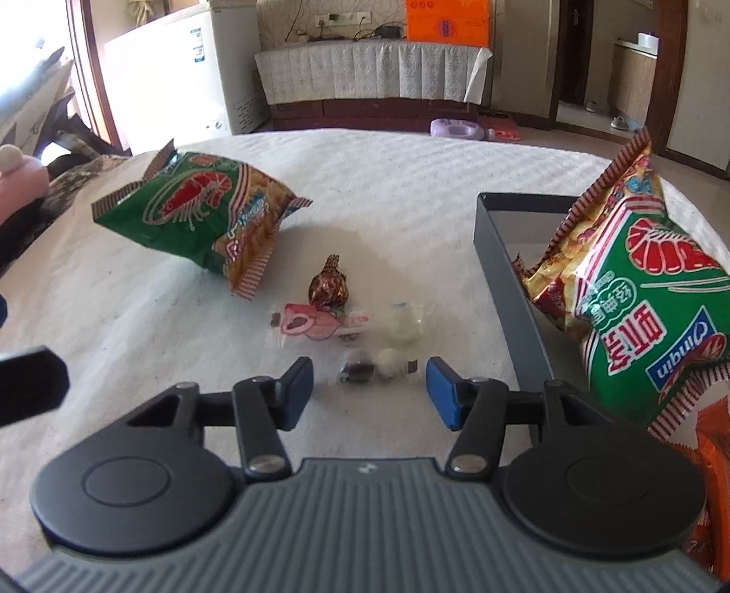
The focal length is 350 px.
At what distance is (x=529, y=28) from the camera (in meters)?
1.38

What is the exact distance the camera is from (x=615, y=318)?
104 mm

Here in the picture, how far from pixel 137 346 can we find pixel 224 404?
0.512 ft

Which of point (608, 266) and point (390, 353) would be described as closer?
point (608, 266)

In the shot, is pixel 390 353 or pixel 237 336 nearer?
pixel 390 353

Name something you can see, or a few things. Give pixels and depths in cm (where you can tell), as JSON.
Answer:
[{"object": "white bench", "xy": [410, 181], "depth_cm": 32.0}, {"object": "orange packet", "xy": [717, 459]}, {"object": "grey tray", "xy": [498, 274], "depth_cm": 18.9}]

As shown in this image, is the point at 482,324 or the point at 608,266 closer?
the point at 608,266

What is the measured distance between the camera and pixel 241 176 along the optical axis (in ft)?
0.68

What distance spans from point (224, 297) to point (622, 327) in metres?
0.22

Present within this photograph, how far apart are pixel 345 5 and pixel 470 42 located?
2.833ft

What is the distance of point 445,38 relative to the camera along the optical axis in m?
1.30

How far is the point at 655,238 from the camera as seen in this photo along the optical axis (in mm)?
95

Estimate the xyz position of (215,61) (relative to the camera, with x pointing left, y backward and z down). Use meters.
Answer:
(0.771, -1.332, -1.183)

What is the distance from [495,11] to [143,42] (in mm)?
2017

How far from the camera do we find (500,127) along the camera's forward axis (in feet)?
5.30

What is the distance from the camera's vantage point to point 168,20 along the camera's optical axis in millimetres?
1136

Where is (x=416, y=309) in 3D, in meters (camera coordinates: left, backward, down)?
(-0.029, -0.191, 0.008)

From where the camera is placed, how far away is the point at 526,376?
148 mm
